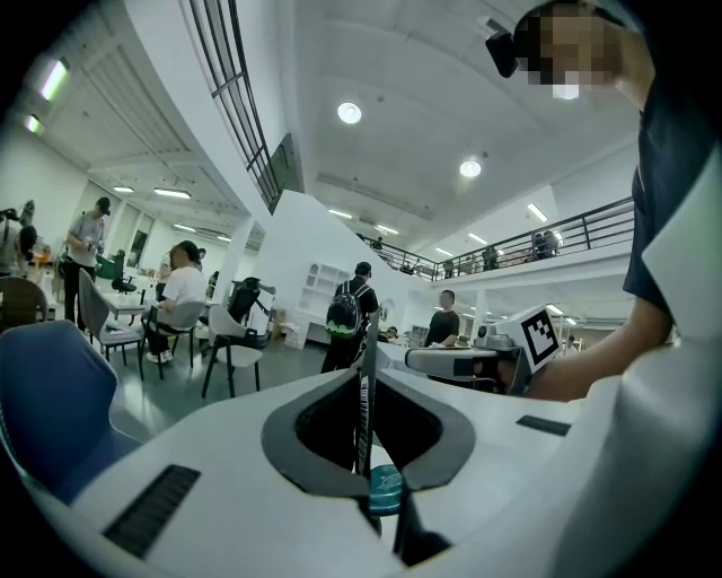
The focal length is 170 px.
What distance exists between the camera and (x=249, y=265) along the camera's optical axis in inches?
247.19

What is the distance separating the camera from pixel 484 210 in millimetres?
5716

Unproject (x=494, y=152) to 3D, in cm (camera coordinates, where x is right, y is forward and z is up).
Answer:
(378.8, 345.4, 380.1)

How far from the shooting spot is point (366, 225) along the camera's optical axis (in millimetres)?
9756

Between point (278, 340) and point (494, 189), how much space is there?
8042 mm

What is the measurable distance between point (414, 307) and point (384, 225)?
5.186 meters

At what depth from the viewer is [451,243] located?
892.7 centimetres

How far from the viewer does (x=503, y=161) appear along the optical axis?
3542 millimetres

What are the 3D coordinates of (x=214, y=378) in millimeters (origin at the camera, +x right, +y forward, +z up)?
(-1634, 1381, -1041)

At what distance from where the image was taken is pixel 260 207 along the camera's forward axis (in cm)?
341.0

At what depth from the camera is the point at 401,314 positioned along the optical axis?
15.812ft

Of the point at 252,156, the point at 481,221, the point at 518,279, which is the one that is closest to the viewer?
the point at 252,156

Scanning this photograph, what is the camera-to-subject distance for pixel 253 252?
6.353 meters

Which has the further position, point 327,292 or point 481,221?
point 481,221

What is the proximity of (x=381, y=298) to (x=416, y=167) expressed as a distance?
4.807 metres

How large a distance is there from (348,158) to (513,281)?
6.827 m

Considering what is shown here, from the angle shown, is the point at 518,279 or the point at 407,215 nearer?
the point at 518,279
